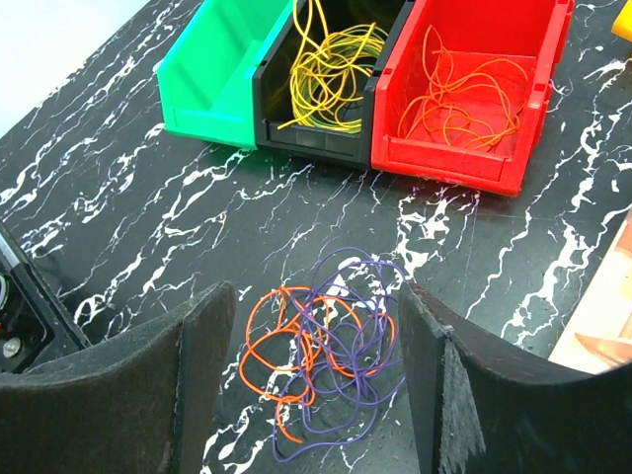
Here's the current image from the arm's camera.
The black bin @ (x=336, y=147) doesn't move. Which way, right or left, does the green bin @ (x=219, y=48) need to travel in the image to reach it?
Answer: Right
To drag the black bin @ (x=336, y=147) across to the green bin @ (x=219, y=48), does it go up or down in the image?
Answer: Up
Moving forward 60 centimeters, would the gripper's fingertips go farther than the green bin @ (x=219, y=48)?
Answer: Yes
